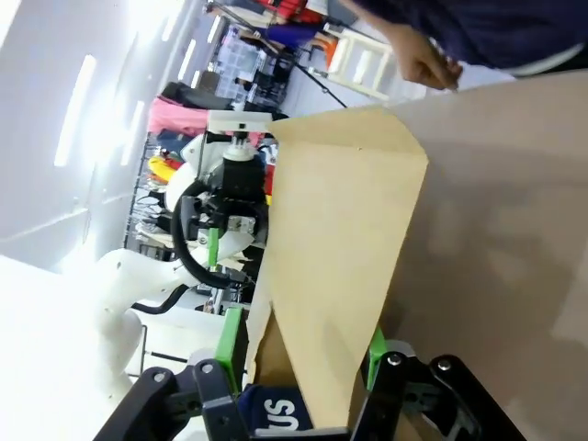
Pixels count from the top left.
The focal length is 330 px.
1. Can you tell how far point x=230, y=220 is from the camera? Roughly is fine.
I'd estimate 37 cm.
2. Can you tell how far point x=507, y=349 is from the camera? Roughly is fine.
I'd estimate 16 cm.
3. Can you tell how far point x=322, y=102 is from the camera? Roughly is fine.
I'd estimate 387 cm.
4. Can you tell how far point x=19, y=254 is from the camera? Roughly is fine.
I'd estimate 212 cm.
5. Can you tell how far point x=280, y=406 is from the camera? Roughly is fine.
I'd estimate 34 cm.
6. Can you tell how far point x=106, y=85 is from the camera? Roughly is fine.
I'd estimate 320 cm.
